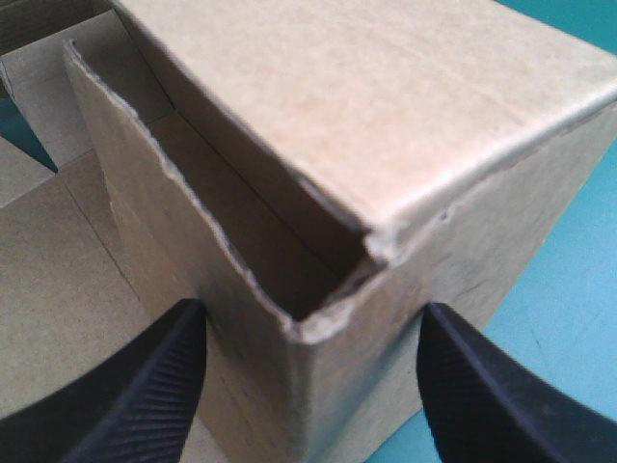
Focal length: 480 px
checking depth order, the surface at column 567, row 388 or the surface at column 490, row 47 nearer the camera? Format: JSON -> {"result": "surface at column 490, row 47"}
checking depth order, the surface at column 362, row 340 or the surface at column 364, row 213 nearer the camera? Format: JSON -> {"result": "surface at column 364, row 213"}
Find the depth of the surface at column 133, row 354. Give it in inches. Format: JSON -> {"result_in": 3.5}
